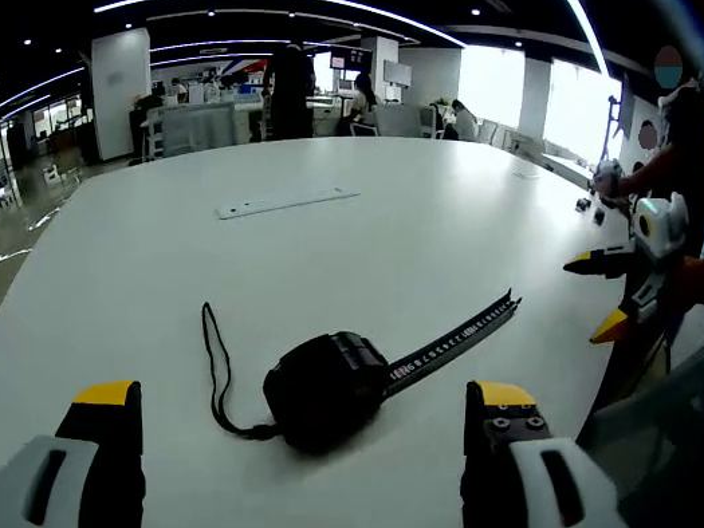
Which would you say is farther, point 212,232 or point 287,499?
point 212,232

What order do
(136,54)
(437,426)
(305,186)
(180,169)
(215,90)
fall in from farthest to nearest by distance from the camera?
(215,90) > (136,54) > (180,169) > (305,186) > (437,426)

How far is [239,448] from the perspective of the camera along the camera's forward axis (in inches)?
6.74

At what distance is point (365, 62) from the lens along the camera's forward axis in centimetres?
322.2

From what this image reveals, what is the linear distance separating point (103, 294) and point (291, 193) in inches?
16.08

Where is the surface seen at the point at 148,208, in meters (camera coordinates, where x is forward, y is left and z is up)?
(0.469, 0.419, 0.116)

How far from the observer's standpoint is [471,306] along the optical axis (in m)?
0.34

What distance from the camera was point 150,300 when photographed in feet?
0.90

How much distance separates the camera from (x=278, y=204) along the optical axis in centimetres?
51.4

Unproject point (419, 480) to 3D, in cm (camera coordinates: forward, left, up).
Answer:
(16.7, -5.8, -16.5)

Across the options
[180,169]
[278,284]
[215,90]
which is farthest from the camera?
[215,90]

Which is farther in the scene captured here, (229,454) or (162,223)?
(162,223)

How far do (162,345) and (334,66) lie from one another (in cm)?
401.9

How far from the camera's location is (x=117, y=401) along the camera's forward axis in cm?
6.4

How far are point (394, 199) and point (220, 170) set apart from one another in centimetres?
46.2

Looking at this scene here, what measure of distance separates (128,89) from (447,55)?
640.2 centimetres

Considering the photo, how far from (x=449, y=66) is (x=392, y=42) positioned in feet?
5.46

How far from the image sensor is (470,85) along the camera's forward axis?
4658mm

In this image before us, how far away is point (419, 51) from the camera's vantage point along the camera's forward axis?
5229mm

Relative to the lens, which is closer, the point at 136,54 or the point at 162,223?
the point at 162,223

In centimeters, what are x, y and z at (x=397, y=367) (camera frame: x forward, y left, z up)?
(24.7, -4.4, -9.5)

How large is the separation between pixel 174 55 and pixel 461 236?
693.5 centimetres

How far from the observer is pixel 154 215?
44.8 centimetres
